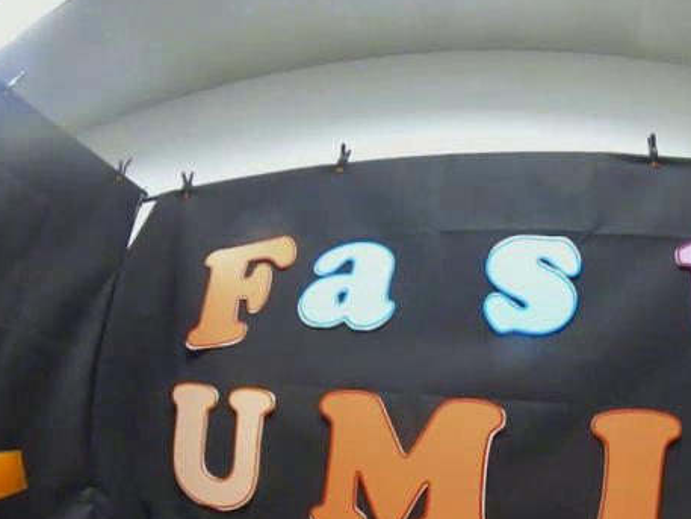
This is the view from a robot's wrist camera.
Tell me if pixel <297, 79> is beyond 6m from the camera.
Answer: no
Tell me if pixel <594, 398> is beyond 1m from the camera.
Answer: no
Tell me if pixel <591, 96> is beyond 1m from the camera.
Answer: yes
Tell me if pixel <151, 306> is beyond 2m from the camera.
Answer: no
